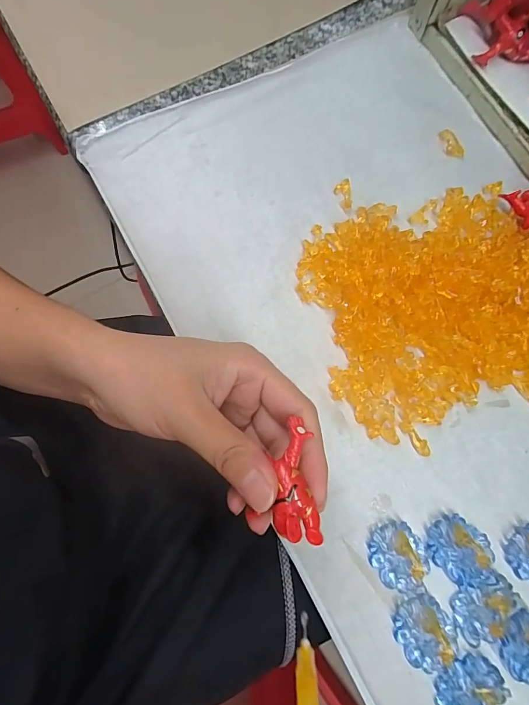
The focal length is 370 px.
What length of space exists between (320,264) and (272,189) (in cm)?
6.7

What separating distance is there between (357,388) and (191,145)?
0.21 meters

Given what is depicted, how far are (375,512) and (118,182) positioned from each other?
0.27 m

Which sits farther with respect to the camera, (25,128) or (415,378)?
(25,128)

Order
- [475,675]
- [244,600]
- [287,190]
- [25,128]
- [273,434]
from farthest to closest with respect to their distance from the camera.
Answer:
[25,128], [244,600], [287,190], [475,675], [273,434]

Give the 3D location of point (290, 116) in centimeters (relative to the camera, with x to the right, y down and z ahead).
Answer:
(1.9, -17.5, 27.2)

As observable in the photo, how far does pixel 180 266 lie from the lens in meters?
0.25

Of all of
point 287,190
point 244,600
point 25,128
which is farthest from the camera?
point 25,128

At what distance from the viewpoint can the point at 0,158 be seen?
106.9cm

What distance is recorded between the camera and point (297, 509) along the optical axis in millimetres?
149

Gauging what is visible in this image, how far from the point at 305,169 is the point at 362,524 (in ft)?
0.78

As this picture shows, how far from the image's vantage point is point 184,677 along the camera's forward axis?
0.27 m

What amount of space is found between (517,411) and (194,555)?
263mm

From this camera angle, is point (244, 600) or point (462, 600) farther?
point (244, 600)

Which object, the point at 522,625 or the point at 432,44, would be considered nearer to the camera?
the point at 522,625

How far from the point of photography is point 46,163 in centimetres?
109.0

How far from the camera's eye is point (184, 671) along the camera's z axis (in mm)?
277

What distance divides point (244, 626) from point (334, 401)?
205mm

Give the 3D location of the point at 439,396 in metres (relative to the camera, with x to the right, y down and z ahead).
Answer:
(0.107, 0.027, 0.230)

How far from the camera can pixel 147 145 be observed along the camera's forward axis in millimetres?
264

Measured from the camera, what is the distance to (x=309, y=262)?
245mm

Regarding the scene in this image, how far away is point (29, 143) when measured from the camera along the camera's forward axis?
103.5 cm

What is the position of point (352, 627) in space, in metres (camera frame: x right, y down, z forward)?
(0.048, 0.148, 0.205)
